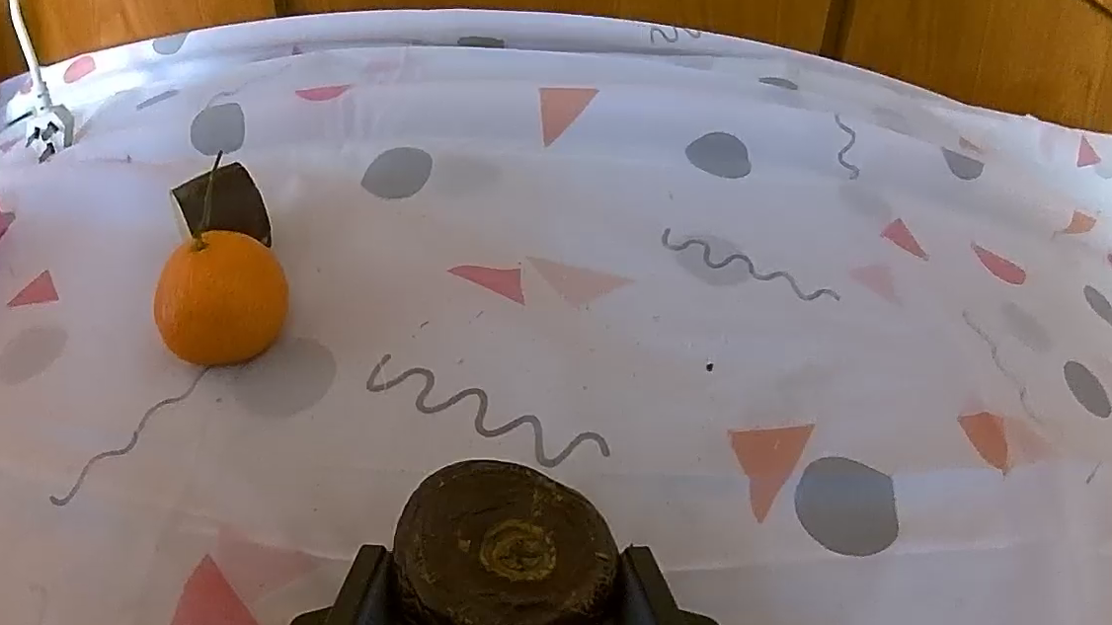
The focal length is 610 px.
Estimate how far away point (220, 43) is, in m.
0.327
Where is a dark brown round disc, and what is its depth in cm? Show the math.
Pixel: (503, 577)
Edges: (393, 549), (614, 585)
Span in the image = √((614 − 393)² + (585 − 549)²) = 224 px
Actual span ≈ 4.1 cm
Distance = focal length × actual span ÷ span in the image = 610 × 4.1 ÷ 224 = 11.2 cm
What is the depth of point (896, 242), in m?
0.214
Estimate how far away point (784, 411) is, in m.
0.154
